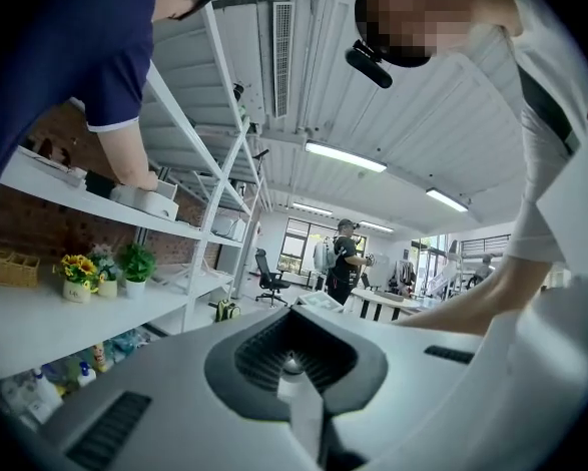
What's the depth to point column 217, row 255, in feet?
8.9
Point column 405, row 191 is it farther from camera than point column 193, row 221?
yes
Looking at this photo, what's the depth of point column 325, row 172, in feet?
10.1
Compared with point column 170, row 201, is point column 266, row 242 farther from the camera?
yes
